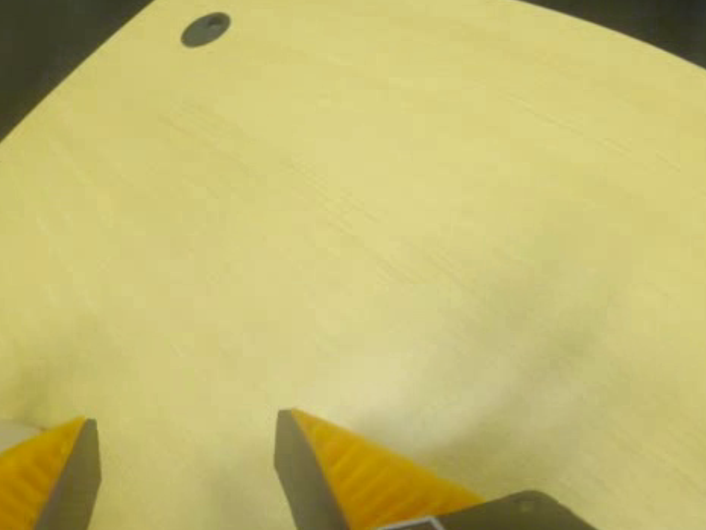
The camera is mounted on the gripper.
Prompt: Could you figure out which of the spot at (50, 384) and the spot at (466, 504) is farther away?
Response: spot at (50, 384)

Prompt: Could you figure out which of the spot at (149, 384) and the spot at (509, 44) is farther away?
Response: spot at (509, 44)

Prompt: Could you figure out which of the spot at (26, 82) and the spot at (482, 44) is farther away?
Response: spot at (26, 82)

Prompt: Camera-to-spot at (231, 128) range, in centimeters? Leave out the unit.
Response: 34.8

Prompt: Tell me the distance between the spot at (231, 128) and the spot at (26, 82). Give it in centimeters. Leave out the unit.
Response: 34.7

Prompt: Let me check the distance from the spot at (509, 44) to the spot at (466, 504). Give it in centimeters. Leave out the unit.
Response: 33.0

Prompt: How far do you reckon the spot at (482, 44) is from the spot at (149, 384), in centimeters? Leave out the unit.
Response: 34.4

